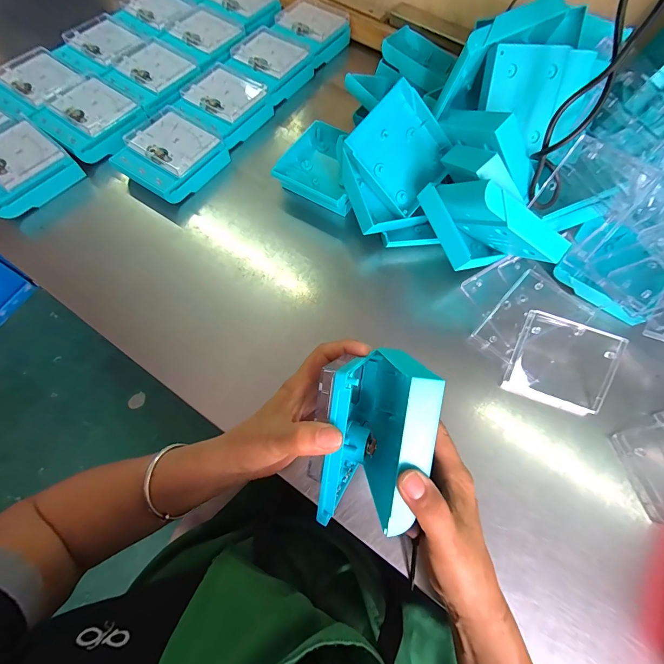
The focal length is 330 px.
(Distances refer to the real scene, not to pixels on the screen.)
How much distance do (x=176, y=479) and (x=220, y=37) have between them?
0.65m

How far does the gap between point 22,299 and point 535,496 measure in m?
1.59

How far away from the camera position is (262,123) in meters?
0.50

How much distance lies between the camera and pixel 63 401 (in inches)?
42.59

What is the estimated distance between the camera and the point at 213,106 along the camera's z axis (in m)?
0.47

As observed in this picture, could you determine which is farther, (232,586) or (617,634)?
(617,634)

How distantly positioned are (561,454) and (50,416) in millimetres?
1391

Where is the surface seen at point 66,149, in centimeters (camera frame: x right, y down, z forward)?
(-34.1, -23.4, 42.1)

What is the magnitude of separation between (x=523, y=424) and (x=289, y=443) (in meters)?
0.26

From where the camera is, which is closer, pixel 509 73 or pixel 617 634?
pixel 617 634

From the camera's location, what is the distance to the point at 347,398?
0.22 metres

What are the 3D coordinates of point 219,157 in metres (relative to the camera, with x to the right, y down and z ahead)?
(-0.154, -0.239, 0.451)

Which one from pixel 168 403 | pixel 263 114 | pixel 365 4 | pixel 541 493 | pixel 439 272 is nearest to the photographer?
pixel 541 493

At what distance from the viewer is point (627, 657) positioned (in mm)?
276

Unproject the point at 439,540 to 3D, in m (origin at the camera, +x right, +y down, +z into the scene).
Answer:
(0.068, 0.132, 0.208)

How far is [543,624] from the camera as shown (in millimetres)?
285

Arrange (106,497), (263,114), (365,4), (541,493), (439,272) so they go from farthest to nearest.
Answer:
1. (365,4)
2. (263,114)
3. (439,272)
4. (541,493)
5. (106,497)

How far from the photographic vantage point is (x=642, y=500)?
0.33m

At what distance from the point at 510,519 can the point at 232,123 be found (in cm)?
57.8

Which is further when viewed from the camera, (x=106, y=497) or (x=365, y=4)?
(x=365, y=4)

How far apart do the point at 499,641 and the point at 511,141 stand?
412mm

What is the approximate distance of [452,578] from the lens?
0.709 ft

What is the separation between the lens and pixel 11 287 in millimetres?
1137
